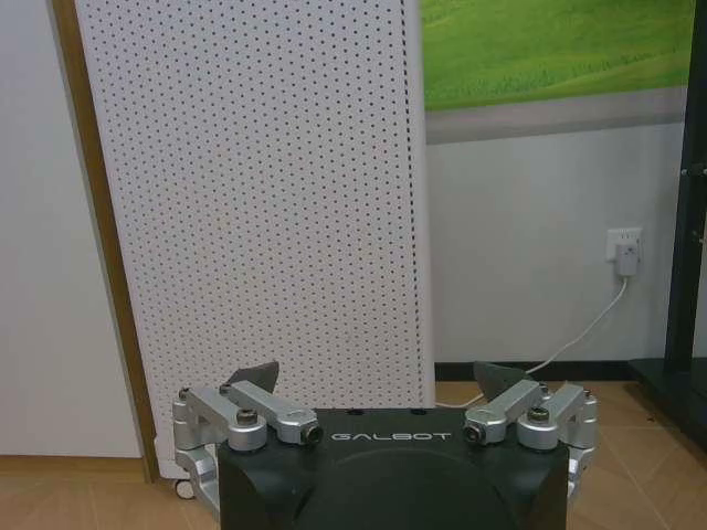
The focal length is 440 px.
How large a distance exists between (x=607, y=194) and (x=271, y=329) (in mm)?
927

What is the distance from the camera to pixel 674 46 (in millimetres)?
1019

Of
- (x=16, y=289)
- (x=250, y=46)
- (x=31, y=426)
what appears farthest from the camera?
(x=31, y=426)

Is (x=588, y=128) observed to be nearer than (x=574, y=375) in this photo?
Yes

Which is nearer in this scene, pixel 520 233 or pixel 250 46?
pixel 250 46

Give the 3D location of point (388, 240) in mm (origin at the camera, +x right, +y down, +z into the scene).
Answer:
(52, -55, 701)

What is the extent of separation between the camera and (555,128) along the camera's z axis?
1.099 m

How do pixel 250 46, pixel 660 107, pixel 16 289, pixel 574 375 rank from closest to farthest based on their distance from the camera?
pixel 250 46, pixel 16 289, pixel 660 107, pixel 574 375

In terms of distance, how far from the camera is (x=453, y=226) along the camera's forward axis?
47.20 inches

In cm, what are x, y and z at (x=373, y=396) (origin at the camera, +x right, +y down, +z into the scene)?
(3.2, 21.7, 77.1)

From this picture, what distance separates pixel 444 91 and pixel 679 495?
1.013 meters

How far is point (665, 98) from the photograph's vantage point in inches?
41.25

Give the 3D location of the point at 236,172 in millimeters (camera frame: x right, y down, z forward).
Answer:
(-194, -166, 709)

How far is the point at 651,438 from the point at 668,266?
1.492 feet

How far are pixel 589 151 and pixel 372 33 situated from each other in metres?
0.741

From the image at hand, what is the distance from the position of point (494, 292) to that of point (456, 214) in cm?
24.5

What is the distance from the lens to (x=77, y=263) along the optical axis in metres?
0.817

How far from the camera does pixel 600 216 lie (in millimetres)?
1136

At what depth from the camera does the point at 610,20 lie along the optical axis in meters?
1.024

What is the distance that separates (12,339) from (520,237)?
3.976 ft

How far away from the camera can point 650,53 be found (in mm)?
1029

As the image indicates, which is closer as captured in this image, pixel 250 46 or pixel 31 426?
pixel 250 46

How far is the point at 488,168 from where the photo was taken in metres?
1.147
